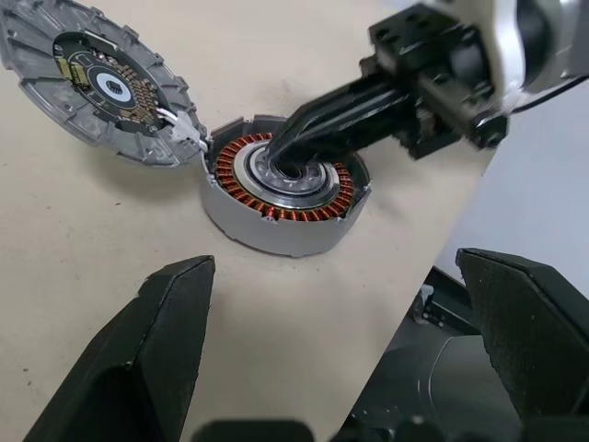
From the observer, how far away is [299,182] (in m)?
0.181

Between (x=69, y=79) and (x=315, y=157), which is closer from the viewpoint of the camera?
(x=69, y=79)

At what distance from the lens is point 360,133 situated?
17.2cm

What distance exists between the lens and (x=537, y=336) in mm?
70

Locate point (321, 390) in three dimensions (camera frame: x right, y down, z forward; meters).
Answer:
(0.011, 0.066, 0.142)

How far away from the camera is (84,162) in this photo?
0.182 meters

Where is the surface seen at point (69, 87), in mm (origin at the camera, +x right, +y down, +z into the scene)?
(-81, -49, 129)

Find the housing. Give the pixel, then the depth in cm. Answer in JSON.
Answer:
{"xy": [268, 231], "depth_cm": 16.8}

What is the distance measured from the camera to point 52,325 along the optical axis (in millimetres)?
131

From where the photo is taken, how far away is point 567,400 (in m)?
0.063

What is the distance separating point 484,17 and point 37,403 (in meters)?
0.211

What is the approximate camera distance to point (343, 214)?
0.178 meters

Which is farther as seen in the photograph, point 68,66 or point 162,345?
point 68,66

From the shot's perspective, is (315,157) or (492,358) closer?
(492,358)

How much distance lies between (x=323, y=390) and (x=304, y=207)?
0.080 metres

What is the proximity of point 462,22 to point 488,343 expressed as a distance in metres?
0.132

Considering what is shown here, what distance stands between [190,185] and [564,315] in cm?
16.7

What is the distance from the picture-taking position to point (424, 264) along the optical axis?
7.95 inches
